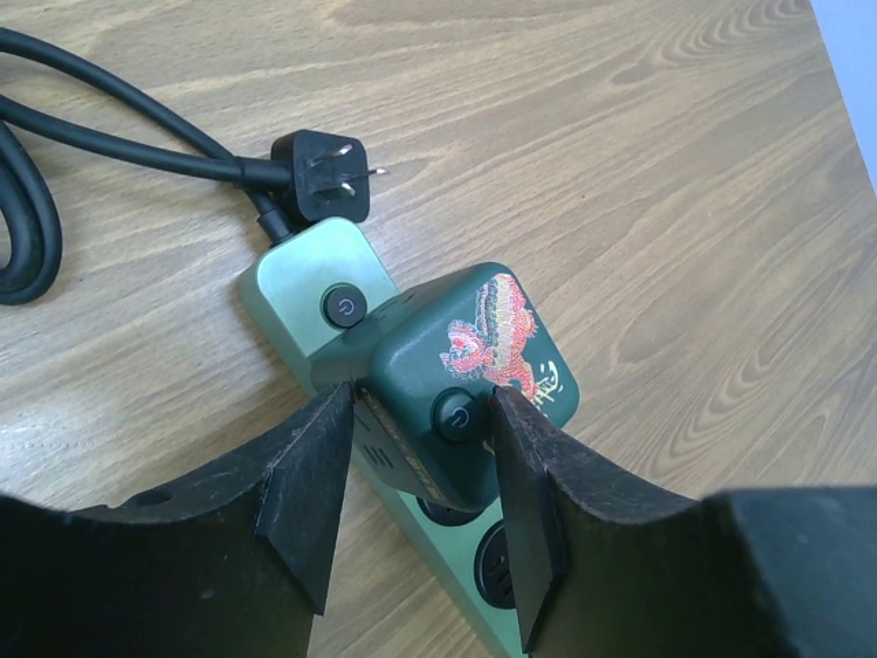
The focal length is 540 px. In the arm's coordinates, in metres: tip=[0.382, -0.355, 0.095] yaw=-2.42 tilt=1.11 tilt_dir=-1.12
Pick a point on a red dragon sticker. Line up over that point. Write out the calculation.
Red dragon sticker: at (452, 357)
Where the gripper would land: (421, 395)
Gap right in the picture: about 0.004 m
Gap up in the picture: about 0.009 m
Picture right, in the arm's axes = (cos(yaw), sin(yaw)) = (cos(-2.42), sin(-2.42)) = (-0.751, -0.661)
Picture up, in the arm's axes = (-sin(yaw), cos(yaw)) = (0.661, -0.751)
Move = gap right * picture right + gap up * picture up = 0.004 * (-0.751, -0.661) + 0.009 * (0.661, -0.751) = (0.003, -0.009) m
Goal = tip + move = (0.382, -0.355) + (0.003, -0.009) = (0.385, -0.364) m
Distance to move = sqrt(0.003^2 + (-0.009)^2) = 0.009 m
Already lined up (within 0.02 m)? 0.009 < 0.02, so yes
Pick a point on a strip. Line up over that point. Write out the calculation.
Strip: at (295, 281)
Where the gripper would land: (421, 395)
Gap right in the picture: about -0.025 m
Gap up in the picture: about 0.041 m
Picture right, in the arm's axes = (cos(yaw), sin(yaw)) = (cos(-2.42), sin(-2.42)) = (-0.751, -0.661)
Picture up, in the arm's axes = (-sin(yaw), cos(yaw)) = (0.661, -0.751)
Move = gap right * picture right + gap up * picture up = -0.025 * (-0.751, -0.661) + 0.041 * (0.661, -0.751) = (0.046, -0.014) m
Goal = tip + move = (0.382, -0.355) + (0.046, -0.014) = (0.428, -0.369) m
Distance to move = sqrt(0.046^2 + (-0.014)^2) = 0.048 m
Already lined up (within 0.02 m)? 0.048 >= 0.02, so no
